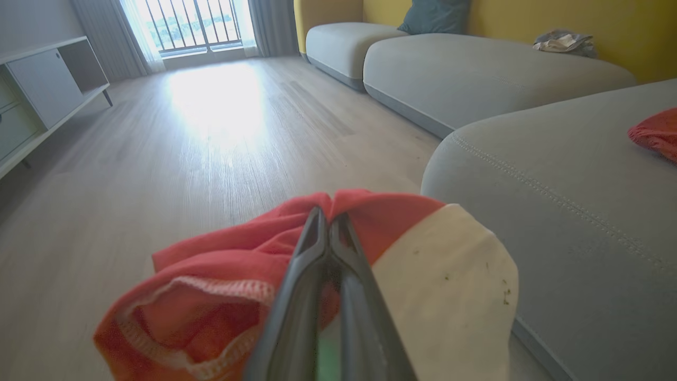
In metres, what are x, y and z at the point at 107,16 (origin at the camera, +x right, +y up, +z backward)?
(-2.219, 1.622, -2.384)

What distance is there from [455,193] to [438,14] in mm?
1442

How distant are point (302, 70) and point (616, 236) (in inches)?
100.21

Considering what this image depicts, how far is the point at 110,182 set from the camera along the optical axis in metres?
1.08

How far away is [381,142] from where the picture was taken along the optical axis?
122.8 cm

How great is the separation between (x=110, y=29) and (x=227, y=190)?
9.193 feet

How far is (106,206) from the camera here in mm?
947

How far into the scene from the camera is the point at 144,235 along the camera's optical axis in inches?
32.12

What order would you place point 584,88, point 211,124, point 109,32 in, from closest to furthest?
point 584,88 < point 211,124 < point 109,32

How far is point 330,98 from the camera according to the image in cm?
176.2

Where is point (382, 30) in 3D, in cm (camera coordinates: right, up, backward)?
(30.7, 102.0, -171.4)

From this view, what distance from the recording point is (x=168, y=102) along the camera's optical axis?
1926mm

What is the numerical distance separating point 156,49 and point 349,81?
7.907 ft

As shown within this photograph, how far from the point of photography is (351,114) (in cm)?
152.5

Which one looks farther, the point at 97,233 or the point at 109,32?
the point at 109,32

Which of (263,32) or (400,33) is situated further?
(263,32)

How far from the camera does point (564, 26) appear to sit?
40.57 inches
